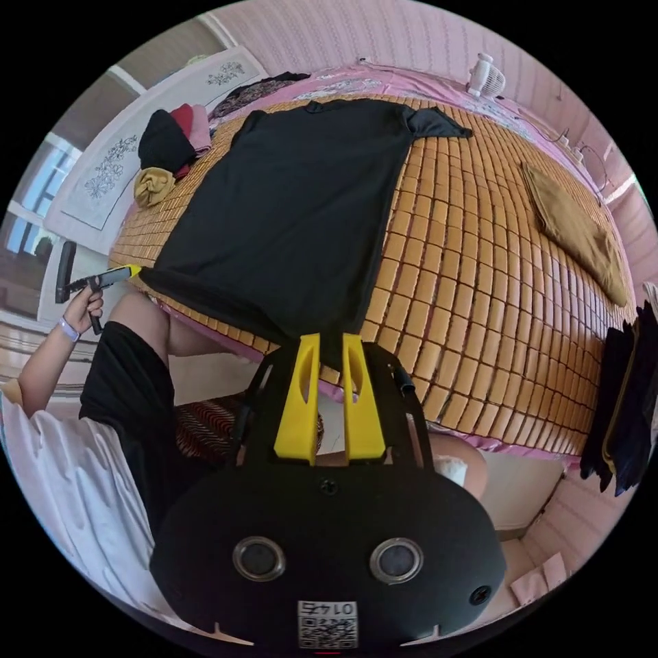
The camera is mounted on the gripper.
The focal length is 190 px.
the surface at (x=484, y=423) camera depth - 15.3 cm
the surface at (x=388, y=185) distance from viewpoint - 20.2 cm
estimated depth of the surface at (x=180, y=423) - 30.0 cm
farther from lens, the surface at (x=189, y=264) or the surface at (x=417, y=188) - the surface at (x=189, y=264)
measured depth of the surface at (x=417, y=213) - 19.5 cm
